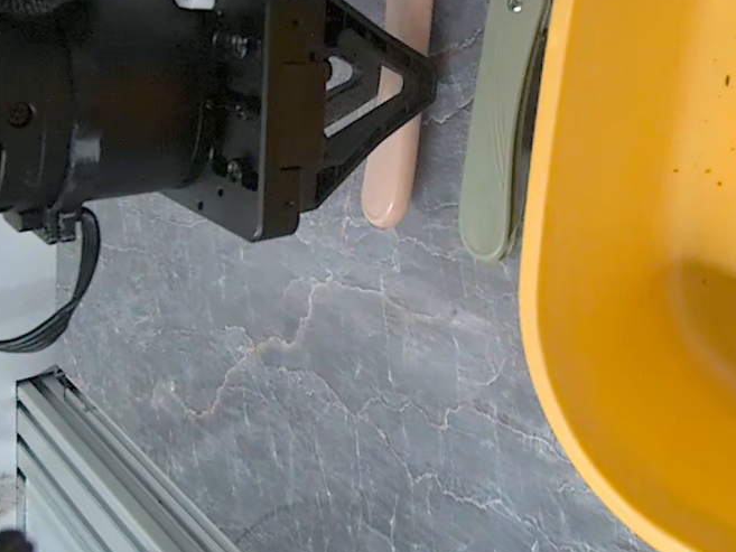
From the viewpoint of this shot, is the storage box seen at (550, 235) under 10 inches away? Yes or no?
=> yes
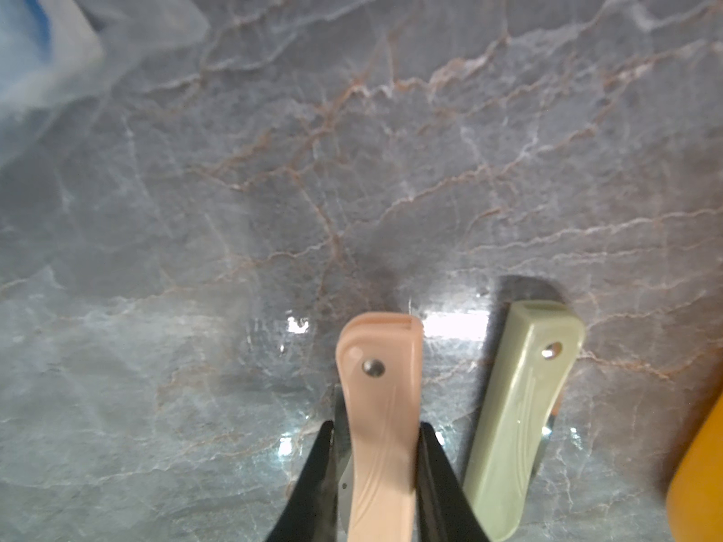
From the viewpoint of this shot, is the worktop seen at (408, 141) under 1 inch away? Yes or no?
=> no
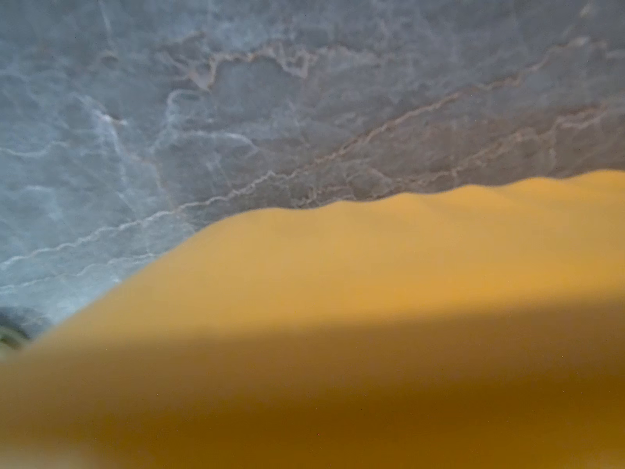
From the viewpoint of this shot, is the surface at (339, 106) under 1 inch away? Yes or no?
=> no
